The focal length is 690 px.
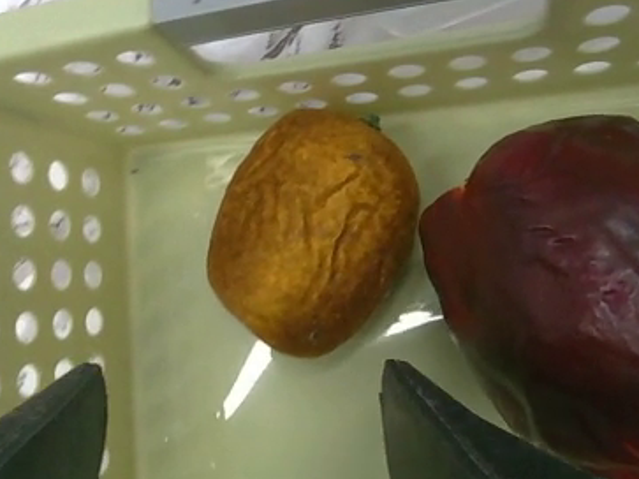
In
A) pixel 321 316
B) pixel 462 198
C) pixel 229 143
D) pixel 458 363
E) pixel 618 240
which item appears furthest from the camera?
pixel 229 143

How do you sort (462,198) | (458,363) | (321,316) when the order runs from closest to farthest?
(462,198)
(321,316)
(458,363)

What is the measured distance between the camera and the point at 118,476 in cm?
21.8

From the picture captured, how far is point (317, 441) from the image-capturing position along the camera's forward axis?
215 millimetres

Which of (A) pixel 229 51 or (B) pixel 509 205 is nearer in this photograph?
(B) pixel 509 205

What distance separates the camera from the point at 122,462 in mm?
221

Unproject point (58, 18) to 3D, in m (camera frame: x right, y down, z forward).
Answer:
(-0.058, -0.049, 0.153)

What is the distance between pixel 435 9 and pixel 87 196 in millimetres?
118

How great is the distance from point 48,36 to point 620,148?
4.84 inches

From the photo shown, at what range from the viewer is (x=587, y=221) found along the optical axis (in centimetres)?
13.6

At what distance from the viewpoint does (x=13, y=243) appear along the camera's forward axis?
0.183m

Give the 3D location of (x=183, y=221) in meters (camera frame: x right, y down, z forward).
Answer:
(-0.046, -0.006, 0.231)

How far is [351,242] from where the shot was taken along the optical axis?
6.92 inches

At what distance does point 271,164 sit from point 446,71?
0.050 m

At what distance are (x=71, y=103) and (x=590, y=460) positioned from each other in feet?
0.509

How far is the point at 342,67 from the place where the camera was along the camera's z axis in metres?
0.175

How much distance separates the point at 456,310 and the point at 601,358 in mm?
33

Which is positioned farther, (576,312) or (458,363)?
(458,363)

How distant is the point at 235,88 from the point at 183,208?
2.37 inches

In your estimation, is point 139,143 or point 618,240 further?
point 139,143

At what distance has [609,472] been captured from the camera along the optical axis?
14.1 centimetres

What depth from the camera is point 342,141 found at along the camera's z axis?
17.9 centimetres

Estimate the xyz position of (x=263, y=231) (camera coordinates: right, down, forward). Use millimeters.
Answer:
(-15, -2, 180)
